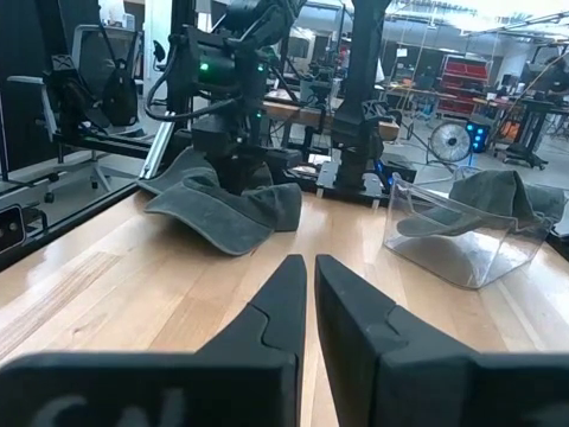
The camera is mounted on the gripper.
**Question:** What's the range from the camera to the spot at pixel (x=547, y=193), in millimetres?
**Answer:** 526

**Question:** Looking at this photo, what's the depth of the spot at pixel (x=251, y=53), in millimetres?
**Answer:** 469

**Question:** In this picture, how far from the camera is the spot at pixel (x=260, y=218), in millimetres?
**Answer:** 549

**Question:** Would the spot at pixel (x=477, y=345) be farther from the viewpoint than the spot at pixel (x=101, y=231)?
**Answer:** no

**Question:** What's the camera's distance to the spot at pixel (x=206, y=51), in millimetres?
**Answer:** 445

